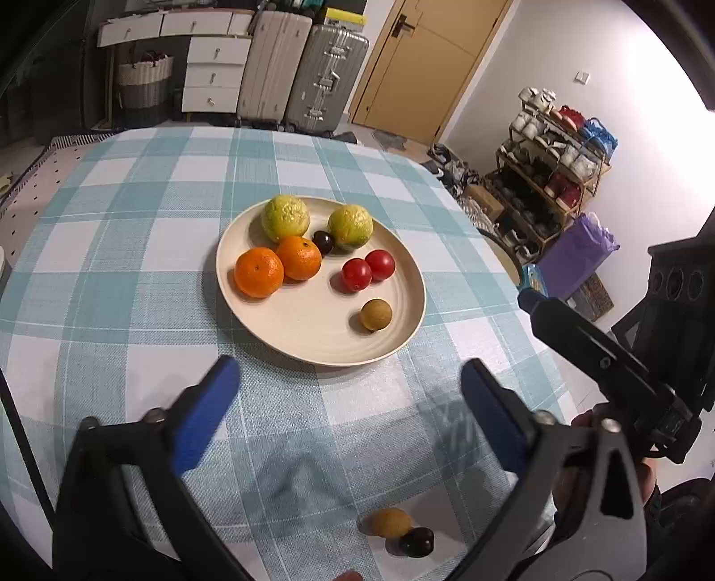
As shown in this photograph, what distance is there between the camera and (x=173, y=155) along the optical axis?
34.9 centimetres

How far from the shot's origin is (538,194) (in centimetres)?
154.8

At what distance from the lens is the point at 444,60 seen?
1.775 m

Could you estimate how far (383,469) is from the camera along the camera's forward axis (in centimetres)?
18.7

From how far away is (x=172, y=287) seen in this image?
0.223 metres

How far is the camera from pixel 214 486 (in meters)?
0.136

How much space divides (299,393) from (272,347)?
46mm

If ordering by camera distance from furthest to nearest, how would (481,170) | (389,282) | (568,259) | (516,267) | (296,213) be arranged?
(481,170) → (568,259) → (516,267) → (389,282) → (296,213)

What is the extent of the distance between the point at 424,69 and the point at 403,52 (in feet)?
0.879

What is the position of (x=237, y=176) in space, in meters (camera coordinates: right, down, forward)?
(-0.167, -0.154, 0.362)

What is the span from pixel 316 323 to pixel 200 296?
114 millimetres

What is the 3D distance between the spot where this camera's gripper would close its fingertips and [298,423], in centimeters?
10.7

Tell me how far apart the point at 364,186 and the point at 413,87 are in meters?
2.295

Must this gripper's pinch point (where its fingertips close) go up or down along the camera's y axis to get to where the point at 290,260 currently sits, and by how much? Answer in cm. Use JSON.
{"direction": "up", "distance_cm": 5.3}

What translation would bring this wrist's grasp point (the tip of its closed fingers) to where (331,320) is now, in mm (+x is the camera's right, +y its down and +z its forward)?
(-18, 4, 130)

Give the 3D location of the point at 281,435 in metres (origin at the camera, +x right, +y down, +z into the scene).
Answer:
(-0.052, 0.119, 0.182)

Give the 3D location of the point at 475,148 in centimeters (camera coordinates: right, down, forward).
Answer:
(118.0, -124.5, 217.2)

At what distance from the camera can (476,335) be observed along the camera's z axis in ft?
1.062

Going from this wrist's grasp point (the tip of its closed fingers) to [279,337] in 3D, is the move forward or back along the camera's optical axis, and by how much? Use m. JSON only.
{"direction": "forward", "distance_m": 0.098}

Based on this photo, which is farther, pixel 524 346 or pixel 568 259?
pixel 568 259

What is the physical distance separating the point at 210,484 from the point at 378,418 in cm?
15.0

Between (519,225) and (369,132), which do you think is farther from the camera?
(369,132)

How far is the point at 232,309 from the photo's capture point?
20.5 cm

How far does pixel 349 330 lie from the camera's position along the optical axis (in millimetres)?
260

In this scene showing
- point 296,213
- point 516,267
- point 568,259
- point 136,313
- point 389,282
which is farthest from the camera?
point 568,259

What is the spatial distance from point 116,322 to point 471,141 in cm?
279.9

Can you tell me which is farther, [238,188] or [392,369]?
[238,188]
